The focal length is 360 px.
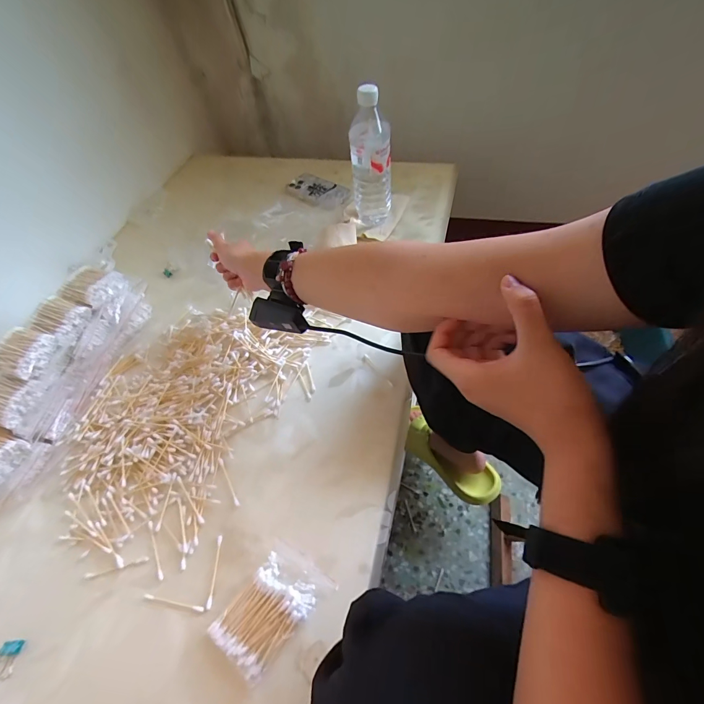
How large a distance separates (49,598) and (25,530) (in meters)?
0.094

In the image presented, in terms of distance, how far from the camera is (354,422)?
48.3cm

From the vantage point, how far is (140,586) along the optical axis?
1.271 ft

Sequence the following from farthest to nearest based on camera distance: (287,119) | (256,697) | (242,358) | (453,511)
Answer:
(287,119) → (453,511) → (242,358) → (256,697)

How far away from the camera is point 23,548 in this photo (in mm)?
421

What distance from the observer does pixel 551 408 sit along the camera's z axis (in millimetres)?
217

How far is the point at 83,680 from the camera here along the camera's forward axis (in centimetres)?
34.7

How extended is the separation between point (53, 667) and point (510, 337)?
20.85 inches

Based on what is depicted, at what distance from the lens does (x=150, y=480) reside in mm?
446

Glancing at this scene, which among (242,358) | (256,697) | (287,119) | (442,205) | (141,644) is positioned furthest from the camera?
(287,119)

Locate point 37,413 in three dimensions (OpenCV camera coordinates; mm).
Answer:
(-410, 80, 473)

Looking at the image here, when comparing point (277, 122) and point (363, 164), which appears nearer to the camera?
point (363, 164)

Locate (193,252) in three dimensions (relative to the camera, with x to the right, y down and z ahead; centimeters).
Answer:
(-29.9, -18.9, 68.7)

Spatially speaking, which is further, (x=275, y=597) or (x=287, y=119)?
(x=287, y=119)

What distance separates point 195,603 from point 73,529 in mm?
180

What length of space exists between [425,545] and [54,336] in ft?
2.395

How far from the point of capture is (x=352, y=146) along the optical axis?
0.569 m

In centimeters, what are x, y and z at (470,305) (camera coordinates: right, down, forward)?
(8.6, -3.3, 26.3)

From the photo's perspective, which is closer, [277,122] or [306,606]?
[306,606]

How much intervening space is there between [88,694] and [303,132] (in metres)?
1.028

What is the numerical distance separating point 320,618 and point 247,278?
395 mm

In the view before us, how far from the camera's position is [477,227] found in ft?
3.157

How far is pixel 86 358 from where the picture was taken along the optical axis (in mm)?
512
